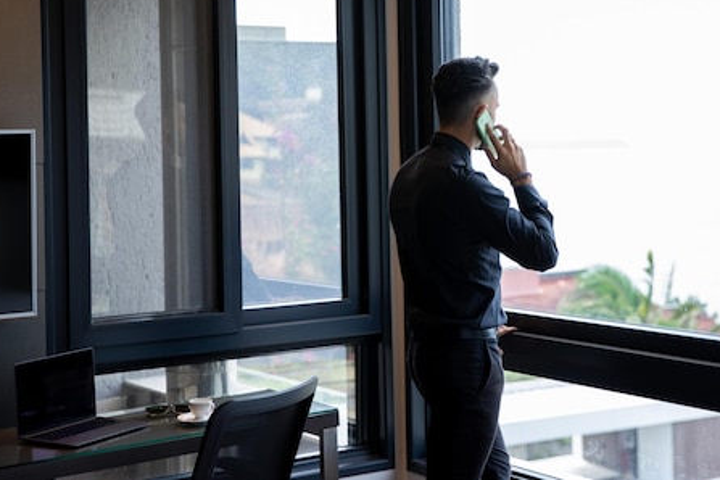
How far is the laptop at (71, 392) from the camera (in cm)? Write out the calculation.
Endpoints: (17, 425), (143, 425)
Real size ≈ 34.6 cm
Size in the image = 143 - 17 = 126 px
Focal length ≈ 1250 px
Distance = focal length × real size / size in the image = 1250 × 34.6 / 126 = 343.3 cm
